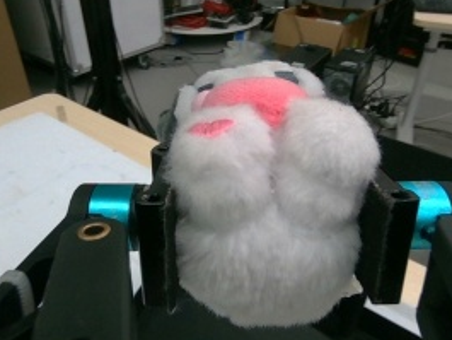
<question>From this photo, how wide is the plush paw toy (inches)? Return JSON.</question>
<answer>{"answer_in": 1.7}</answer>
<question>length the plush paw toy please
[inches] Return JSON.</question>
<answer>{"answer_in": 2.9}</answer>
